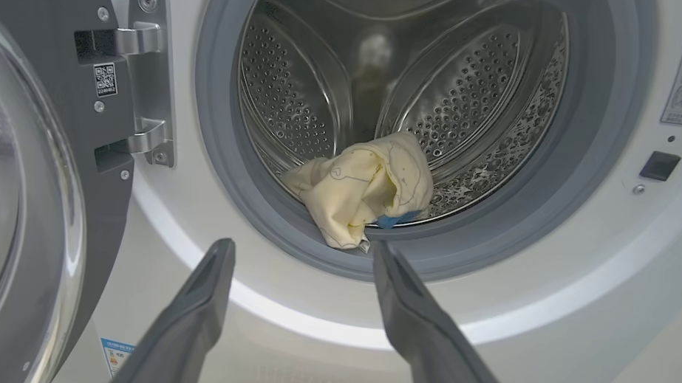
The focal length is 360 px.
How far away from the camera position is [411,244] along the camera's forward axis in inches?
14.77

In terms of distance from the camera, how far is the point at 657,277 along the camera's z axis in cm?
32.0

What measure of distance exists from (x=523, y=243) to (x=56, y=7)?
37.0cm

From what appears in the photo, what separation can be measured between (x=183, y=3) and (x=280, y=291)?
27.5cm

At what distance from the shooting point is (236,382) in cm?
43.5

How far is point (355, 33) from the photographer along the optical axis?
1.742 feet

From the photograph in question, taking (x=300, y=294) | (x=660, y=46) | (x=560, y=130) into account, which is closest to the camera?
(x=660, y=46)

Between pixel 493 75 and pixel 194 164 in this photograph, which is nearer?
pixel 194 164

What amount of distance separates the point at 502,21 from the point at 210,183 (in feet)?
1.63

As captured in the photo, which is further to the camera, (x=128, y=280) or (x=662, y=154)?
(x=128, y=280)

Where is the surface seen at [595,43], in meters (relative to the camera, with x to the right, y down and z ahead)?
(0.170, -0.099, 0.256)

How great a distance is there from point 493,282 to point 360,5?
1.288 feet

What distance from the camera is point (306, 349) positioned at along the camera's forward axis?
39.3 centimetres

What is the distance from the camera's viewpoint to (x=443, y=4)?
533 mm

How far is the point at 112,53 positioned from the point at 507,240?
13.24 inches

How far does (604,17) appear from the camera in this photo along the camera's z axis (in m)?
0.24

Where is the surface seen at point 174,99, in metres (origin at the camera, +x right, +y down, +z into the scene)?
(-0.131, -0.072, 0.272)

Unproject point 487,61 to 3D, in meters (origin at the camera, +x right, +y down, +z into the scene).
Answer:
(0.227, -0.204, 0.594)

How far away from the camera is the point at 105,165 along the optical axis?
0.23 metres

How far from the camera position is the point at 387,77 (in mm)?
584

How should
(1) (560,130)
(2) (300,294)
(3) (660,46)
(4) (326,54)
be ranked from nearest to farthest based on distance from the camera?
(3) (660,46), (1) (560,130), (2) (300,294), (4) (326,54)

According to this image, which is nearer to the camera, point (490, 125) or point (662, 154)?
point (662, 154)

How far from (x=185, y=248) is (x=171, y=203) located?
4.8 centimetres
